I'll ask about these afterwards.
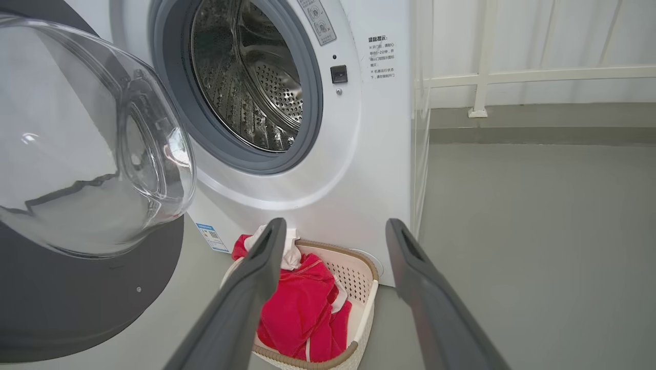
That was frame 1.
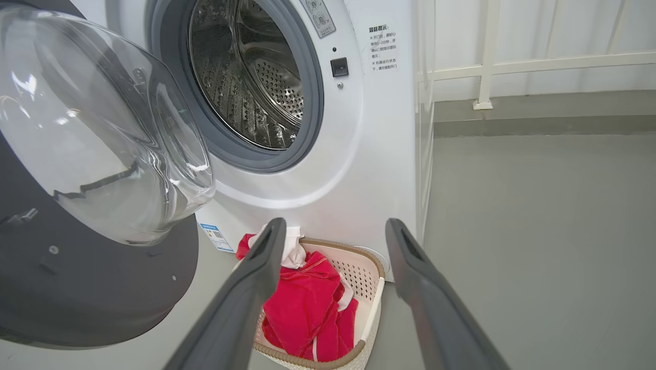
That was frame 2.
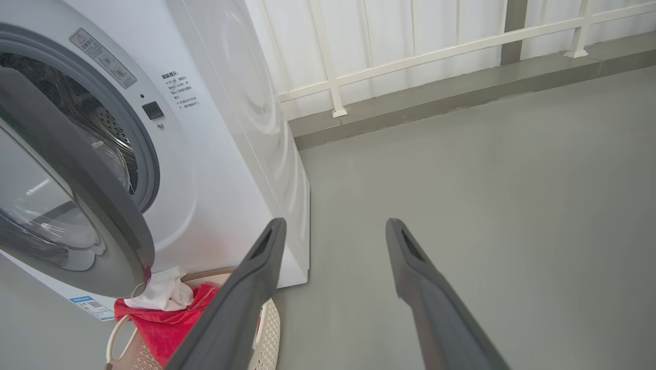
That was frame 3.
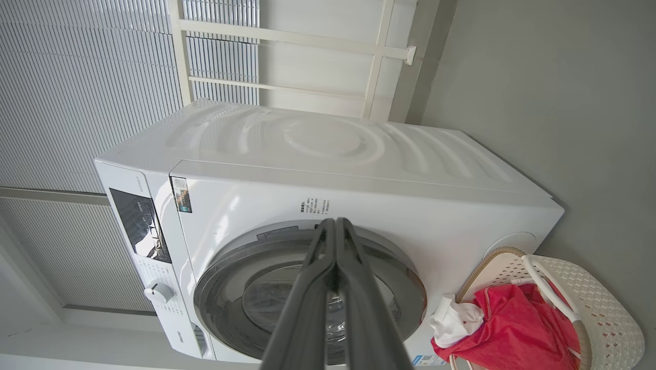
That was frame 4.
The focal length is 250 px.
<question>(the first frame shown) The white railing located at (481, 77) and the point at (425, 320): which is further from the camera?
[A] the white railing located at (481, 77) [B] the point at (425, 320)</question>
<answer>A</answer>
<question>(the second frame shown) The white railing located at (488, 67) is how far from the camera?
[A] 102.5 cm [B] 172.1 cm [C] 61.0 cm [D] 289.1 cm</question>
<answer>A</answer>
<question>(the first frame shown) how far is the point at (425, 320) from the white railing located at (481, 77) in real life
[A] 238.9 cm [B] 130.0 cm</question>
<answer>B</answer>
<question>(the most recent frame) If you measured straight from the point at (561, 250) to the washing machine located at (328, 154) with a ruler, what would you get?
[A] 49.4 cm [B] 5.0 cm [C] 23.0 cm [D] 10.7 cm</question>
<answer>A</answer>
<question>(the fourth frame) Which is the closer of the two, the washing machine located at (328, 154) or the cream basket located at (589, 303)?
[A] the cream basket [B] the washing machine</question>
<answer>A</answer>
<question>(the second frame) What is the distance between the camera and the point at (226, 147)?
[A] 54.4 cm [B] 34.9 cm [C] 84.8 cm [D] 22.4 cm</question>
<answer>A</answer>
